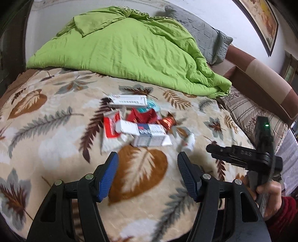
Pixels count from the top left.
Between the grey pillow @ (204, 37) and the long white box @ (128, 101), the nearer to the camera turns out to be the long white box.
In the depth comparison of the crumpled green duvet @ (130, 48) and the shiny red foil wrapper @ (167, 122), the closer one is the shiny red foil wrapper.
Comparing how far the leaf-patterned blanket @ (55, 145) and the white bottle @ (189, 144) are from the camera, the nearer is the leaf-patterned blanket.
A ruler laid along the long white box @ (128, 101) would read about 11.0 cm.
